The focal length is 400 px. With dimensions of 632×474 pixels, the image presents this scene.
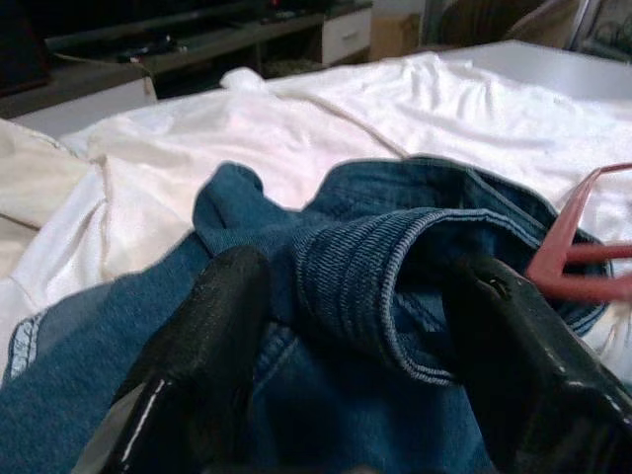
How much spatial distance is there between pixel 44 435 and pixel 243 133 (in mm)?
409

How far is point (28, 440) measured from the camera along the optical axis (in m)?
0.096

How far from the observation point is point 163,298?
0.422ft

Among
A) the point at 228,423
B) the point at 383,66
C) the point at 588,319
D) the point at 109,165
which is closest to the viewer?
the point at 228,423

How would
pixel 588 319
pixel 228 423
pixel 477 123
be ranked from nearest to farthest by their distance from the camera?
1. pixel 228 423
2. pixel 588 319
3. pixel 477 123

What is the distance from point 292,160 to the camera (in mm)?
438

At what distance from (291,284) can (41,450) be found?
0.232 feet

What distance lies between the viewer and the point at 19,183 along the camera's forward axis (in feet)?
1.189

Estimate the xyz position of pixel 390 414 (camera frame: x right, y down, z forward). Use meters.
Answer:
(0.019, 0.048, 0.108)

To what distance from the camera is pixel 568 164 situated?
456mm

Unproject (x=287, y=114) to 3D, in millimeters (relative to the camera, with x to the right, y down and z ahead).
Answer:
(-40, -156, 503)

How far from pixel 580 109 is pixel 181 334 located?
713mm

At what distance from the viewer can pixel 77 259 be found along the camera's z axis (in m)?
0.288

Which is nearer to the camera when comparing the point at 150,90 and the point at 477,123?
the point at 477,123

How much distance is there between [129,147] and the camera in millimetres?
446

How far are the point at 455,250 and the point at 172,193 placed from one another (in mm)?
323

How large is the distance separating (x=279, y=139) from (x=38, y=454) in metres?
0.405

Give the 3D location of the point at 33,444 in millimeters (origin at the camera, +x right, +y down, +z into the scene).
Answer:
(-68, 49, 95)

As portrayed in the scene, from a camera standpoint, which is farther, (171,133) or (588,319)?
(171,133)

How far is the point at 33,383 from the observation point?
10.6cm

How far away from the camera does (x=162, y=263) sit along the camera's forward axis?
153 mm

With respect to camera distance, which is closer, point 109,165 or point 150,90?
point 109,165

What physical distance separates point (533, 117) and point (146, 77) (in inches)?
47.32
